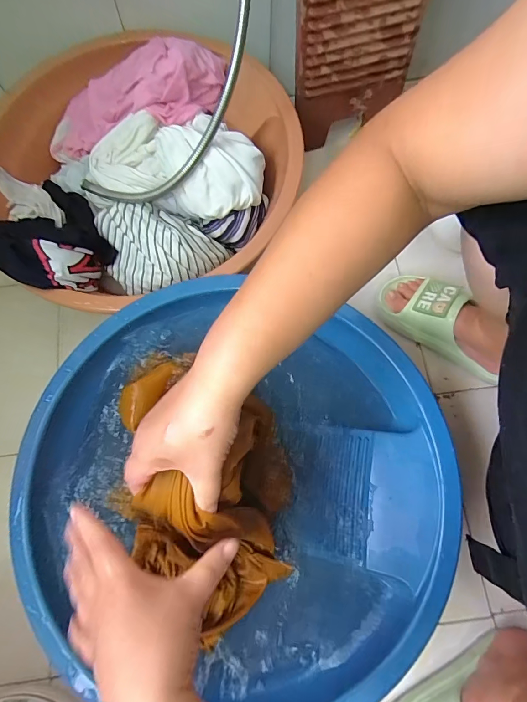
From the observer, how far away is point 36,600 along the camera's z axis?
0.384 m

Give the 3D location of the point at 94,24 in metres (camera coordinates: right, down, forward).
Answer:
(-0.283, -0.547, 0.612)

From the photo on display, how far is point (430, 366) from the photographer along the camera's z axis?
598mm

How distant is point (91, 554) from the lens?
261 mm

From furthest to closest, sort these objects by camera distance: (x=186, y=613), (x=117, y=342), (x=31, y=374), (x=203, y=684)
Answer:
(x=31, y=374) > (x=117, y=342) > (x=203, y=684) > (x=186, y=613)

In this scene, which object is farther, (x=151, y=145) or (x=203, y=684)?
(x=151, y=145)

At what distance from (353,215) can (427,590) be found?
39.2cm

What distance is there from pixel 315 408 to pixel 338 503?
0.115m

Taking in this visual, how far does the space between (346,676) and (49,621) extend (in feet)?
1.026

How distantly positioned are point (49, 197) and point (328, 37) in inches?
19.03

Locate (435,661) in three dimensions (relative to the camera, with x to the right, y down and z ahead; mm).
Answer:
(226, 409, 481)

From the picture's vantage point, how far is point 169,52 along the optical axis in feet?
1.769

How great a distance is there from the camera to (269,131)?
57.0 centimetres

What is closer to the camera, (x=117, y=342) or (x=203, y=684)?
(x=203, y=684)

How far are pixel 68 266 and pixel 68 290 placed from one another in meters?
0.031

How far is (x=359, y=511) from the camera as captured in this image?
16.83 inches

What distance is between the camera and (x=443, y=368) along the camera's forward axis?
23.27 inches

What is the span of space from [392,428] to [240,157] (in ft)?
1.360

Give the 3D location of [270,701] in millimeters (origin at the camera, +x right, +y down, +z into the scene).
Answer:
(7, 351, 364)

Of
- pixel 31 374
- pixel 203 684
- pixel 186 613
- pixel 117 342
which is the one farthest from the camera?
pixel 31 374

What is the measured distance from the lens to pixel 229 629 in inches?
15.28

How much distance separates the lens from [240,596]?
0.415m
